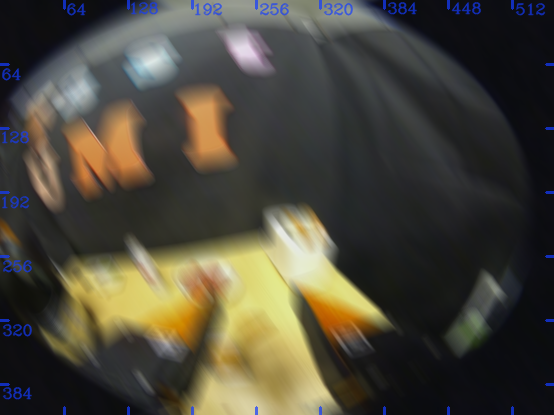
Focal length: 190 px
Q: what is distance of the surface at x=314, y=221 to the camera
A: Roughly 456 mm.
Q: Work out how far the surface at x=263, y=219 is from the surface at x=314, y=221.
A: Roughly 343 mm.
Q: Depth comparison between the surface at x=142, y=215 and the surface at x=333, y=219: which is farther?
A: The surface at x=333, y=219.
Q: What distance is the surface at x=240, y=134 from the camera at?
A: Roughly 611 mm.
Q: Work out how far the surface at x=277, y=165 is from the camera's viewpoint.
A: Roughly 705 mm.
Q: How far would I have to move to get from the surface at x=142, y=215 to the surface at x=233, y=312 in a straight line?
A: Roughly 517 mm.
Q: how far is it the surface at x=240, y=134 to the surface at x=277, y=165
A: Roughly 195 mm.
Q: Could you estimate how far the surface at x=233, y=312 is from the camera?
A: Roughly 386 mm.
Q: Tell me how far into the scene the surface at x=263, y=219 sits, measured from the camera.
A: Roughly 765 mm.
